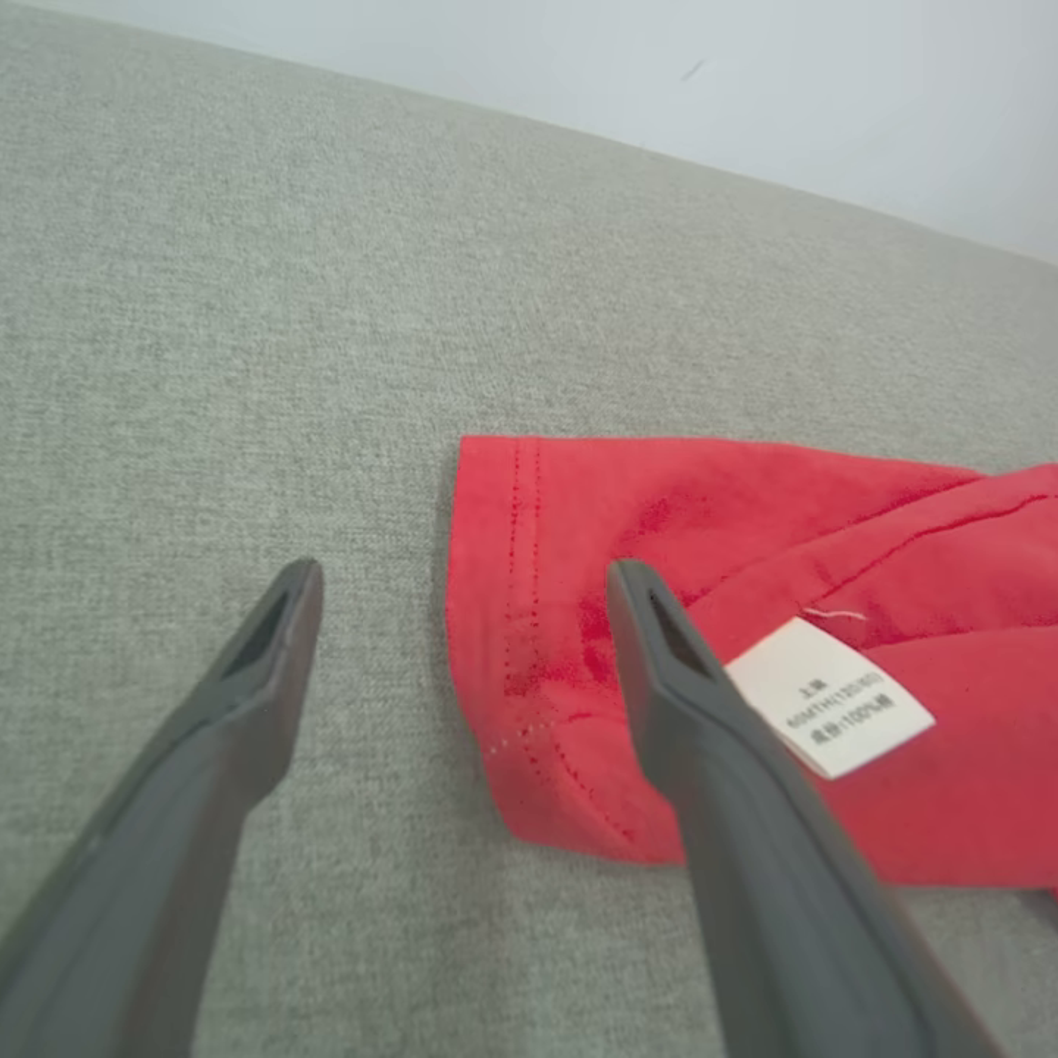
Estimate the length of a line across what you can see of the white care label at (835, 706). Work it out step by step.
True size ≈ 2.7 cm
Edges: (766, 637), (883, 754)
Apparent size = √((883 − 766)² + (754 − 637)²) = 165 px
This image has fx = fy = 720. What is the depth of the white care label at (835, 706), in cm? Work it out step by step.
Depth = focal length × true size / apparent size = 720 × 2.7 / 165 = 11.8 cm
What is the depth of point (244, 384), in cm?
15.5
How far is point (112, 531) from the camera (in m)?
0.127
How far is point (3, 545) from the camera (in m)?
0.120
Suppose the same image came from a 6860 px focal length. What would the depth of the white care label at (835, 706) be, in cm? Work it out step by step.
Depth = focal length × true size / apparent size = 6860 × 2.7 / 165 = 112.3 cm
